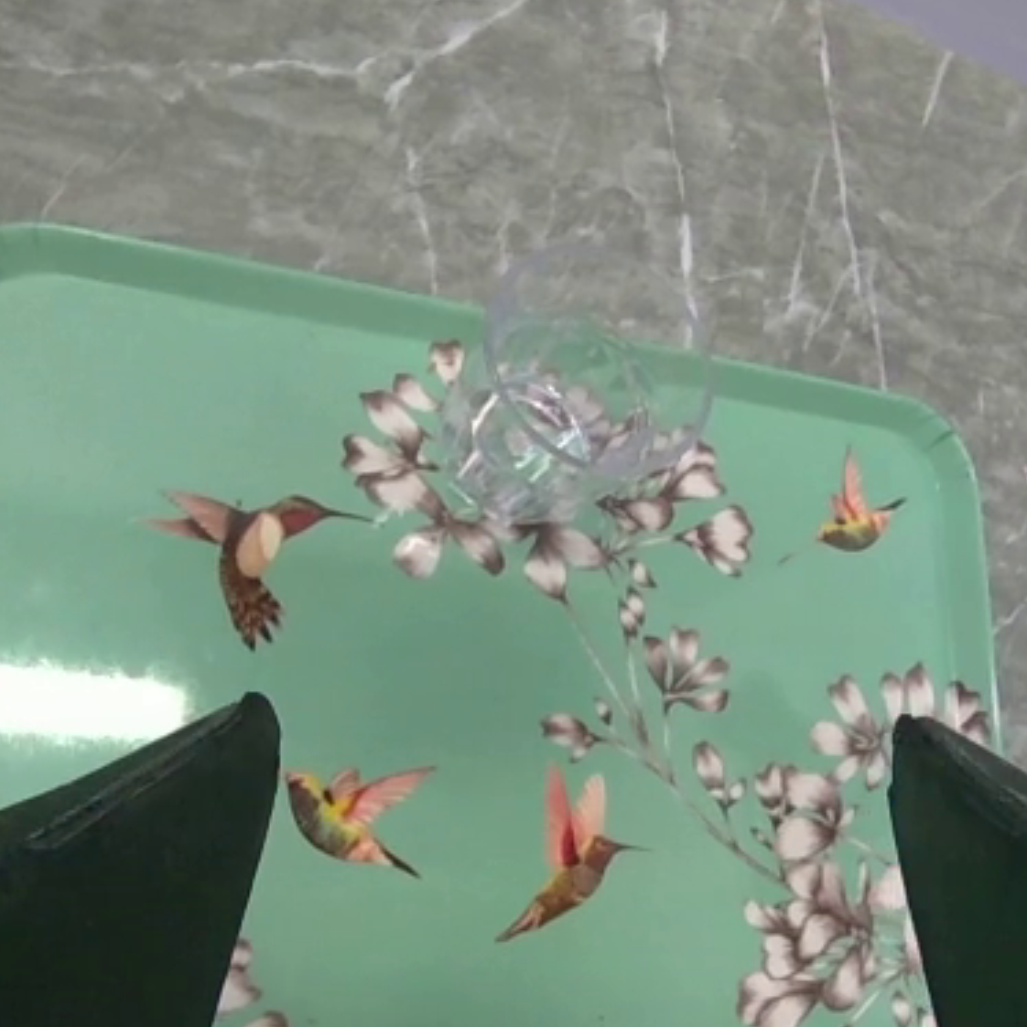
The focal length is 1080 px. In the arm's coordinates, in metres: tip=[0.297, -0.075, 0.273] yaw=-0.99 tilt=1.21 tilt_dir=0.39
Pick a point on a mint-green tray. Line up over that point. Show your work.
Mint-green tray: pixel (86, 374)
Spot straight below the gripper: (275, 838)
Offset right in the image ≈ -0.081 m
Offset up in the image ≈ 0.155 m
Image right, in the arm's axes = (cos(yaw), sin(yaw)) = (cos(-0.99), sin(-0.99)) = (0.549, -0.836)
Image up, in the arm's axes = (-sin(yaw), cos(yaw)) = (0.836, 0.549)
Move = offset right · image right + offset up · image up = -0.081 · (0.549, -0.836) + 0.155 · (0.836, 0.549) = (0.085, 0.153) m
Target = tip + move = (0.297, -0.075) + (0.085, 0.153) = (0.382, 0.078) m
Length of the move = √(0.085² + 0.153²) = 0.175 m
Lined up to begin with (within 0.02 m)? 0.175 ≥ 0.02, so no
